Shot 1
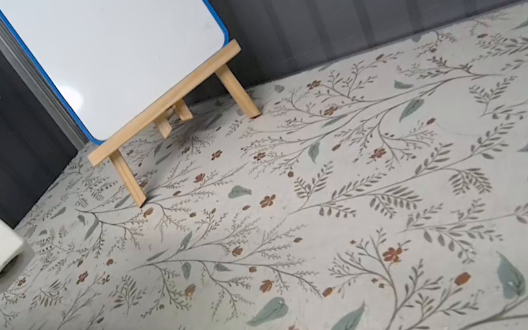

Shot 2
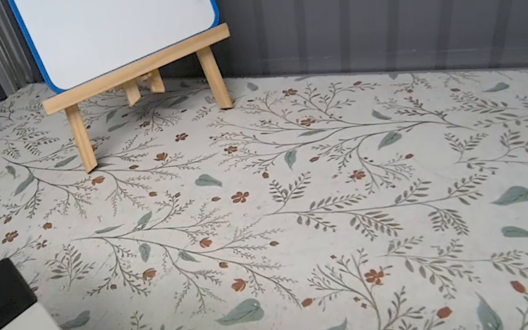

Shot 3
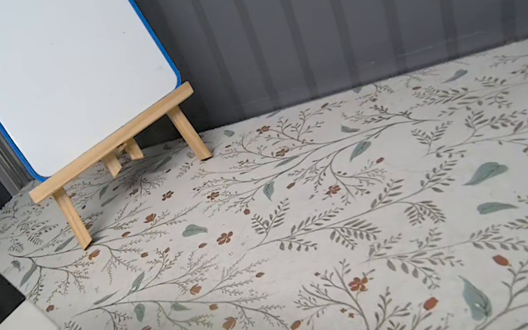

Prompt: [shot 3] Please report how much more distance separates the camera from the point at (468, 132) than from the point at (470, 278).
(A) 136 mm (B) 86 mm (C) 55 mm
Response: (A)

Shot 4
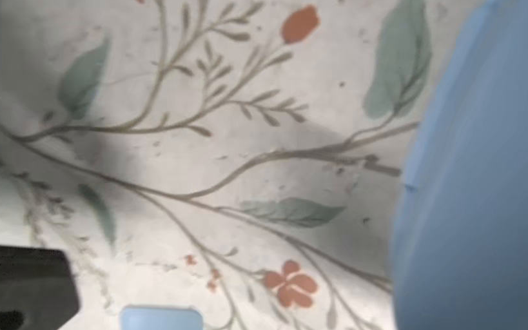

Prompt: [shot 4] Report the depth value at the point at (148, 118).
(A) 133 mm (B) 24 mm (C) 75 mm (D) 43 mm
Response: (A)

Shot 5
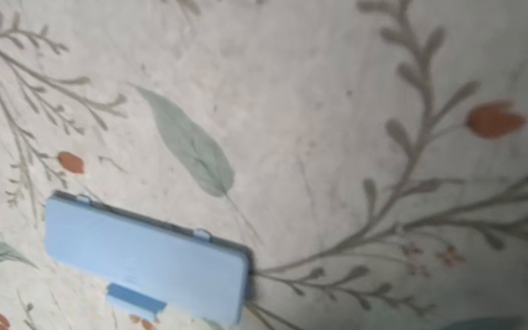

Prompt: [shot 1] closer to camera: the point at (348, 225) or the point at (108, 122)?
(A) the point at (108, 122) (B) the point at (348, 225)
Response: (B)

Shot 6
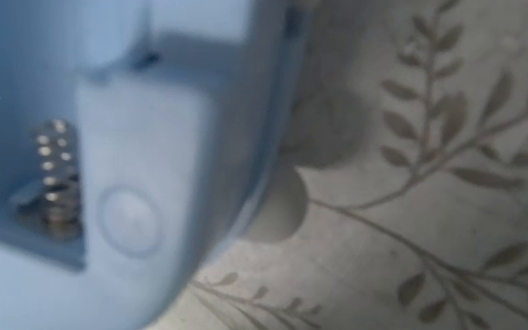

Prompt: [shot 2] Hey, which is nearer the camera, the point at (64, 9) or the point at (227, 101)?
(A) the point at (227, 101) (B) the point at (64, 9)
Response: (B)

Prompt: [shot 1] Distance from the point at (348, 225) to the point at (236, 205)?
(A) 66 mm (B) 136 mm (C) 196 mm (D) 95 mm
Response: (B)

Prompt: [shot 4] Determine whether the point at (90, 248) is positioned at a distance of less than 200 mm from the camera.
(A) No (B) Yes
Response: (B)

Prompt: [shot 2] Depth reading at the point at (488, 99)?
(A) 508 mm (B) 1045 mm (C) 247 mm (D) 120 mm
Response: (A)

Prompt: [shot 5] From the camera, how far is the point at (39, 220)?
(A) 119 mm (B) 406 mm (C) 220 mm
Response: (A)

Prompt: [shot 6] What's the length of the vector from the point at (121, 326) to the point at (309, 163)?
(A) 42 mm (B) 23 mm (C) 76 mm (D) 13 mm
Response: (A)

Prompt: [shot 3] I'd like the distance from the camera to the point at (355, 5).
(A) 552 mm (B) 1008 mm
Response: (A)

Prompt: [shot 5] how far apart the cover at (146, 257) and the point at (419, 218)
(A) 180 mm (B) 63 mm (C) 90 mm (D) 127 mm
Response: (B)

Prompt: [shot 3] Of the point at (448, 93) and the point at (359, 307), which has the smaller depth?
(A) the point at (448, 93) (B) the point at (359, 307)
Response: (B)

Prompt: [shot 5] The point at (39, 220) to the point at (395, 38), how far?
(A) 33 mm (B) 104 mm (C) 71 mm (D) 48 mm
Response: (B)

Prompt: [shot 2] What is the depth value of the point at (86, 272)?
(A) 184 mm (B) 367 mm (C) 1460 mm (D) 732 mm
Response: (B)

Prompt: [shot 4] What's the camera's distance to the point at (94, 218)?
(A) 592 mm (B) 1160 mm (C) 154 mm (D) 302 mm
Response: (C)

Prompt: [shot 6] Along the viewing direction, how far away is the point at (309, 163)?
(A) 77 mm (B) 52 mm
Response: (A)

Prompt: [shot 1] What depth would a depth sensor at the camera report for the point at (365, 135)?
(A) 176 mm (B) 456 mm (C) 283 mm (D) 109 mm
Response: (B)

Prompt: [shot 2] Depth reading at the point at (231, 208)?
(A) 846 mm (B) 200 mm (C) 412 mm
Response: (C)

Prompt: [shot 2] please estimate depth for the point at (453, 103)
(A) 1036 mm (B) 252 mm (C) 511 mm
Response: (C)

